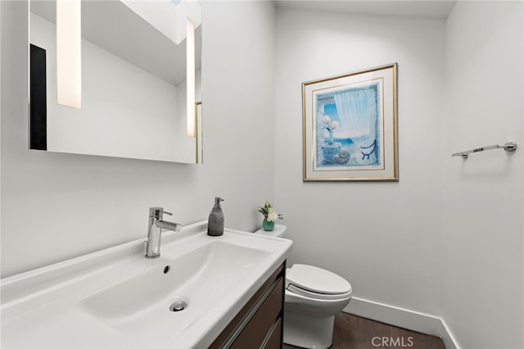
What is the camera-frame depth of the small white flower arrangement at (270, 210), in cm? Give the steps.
Edge pixels: (265, 202), (282, 219)
Actual size parallel to the image plane ~ 18.7 cm
Size in pixels = sqrt((282 - 265)**2 + (219 - 202)**2) = 24 px
Focal length ~ 230 px
Depth = focal length * actual size / size in pixels = 230 * 18.7 / 24 = 179.2 cm
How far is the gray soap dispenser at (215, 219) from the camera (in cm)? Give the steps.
Edge pixels: (216, 196), (215, 236)
Actual size parallel to the image plane ~ 18.2 cm
Size in pixels = sqrt((216 - 215)**2 + (236 - 196)**2) = 40 px
Depth = focal length * actual size / size in pixels = 230 * 18.2 / 40 = 104.7 cm
